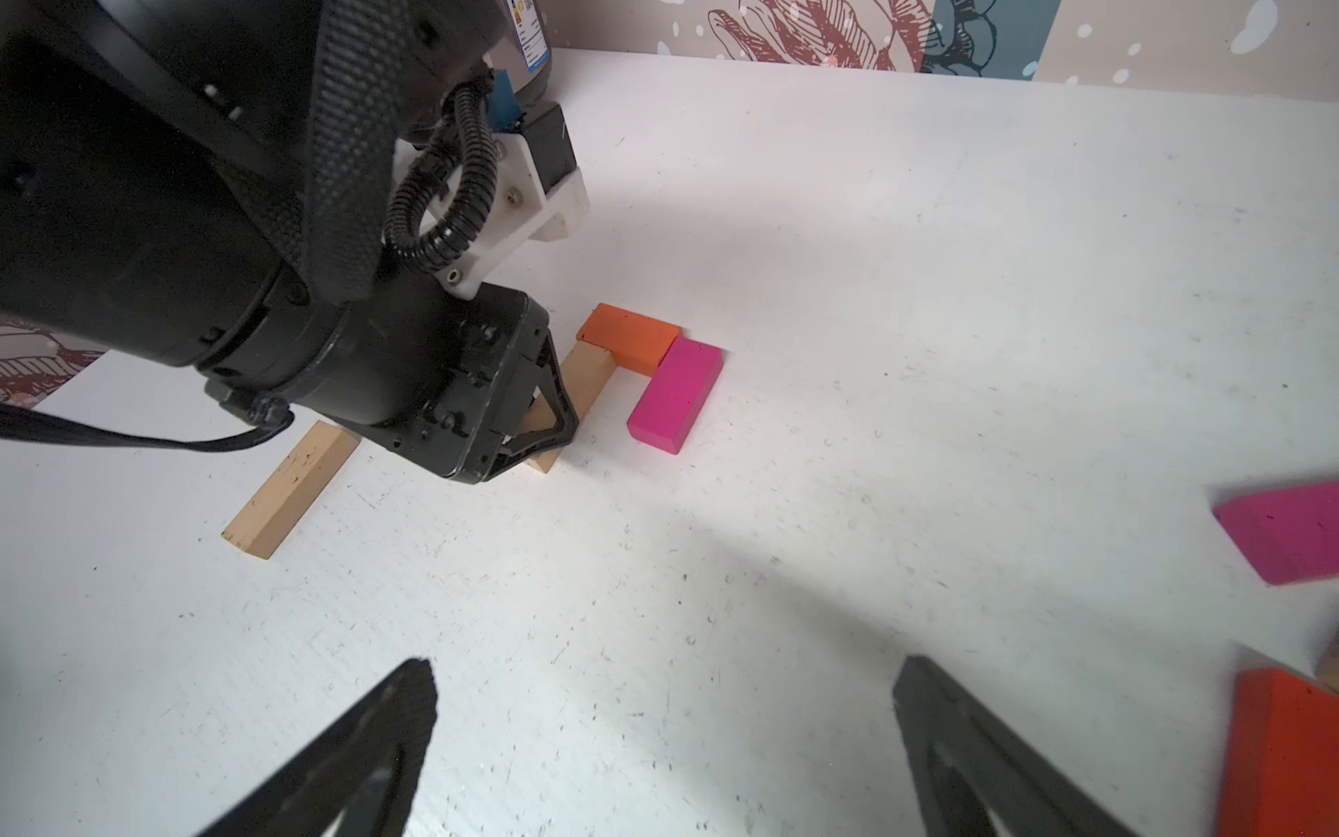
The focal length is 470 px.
For the light pink block at (671,402), is its width over 2 centimeters?
1: Yes
2: No
1
For the orange block at (639,338), is its width over 2 centimeters?
1: No
2: Yes
2
How far from the light pink block at (671,402) is the orange block at (639,338)?
1: 4.9 centimeters
2: 18.0 centimeters
3: 9.4 centimeters
4: 2.6 centimeters
1
